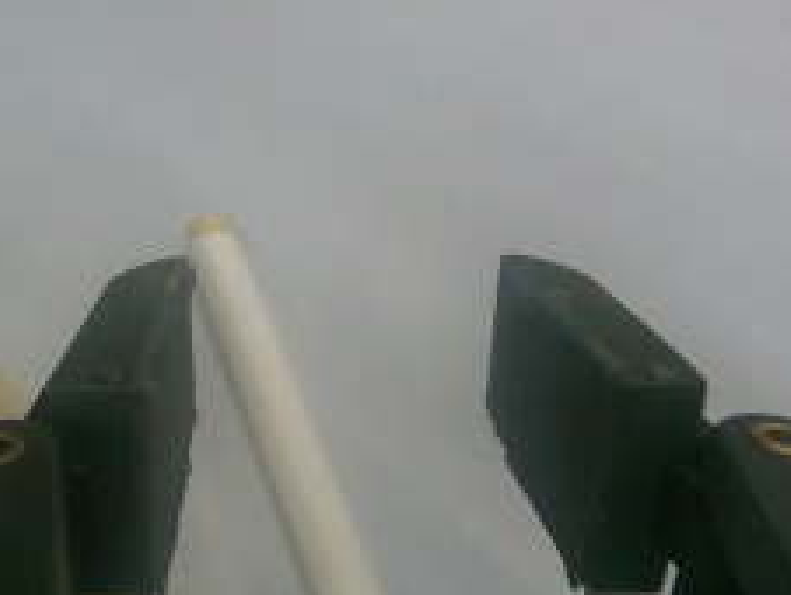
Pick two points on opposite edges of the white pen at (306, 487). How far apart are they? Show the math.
Physical size ≈ 1.3 cm
Edge pixels: (276, 500), (334, 476)
Apparent size = √((334 - 276)² + (500 - 476)²) = 63 px
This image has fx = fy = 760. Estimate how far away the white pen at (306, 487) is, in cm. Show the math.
Distance from the camera = focal length · physical size / apparent size = 760 · 1.3 / 63 = 15.7 cm
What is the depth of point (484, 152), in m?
0.201
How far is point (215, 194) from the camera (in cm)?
20.9
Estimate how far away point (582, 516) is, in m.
0.079
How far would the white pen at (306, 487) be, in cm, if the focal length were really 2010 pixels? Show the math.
Distance from the camera = focal length · physical size / apparent size = 2010 · 1.3 / 63 = 41.5 cm
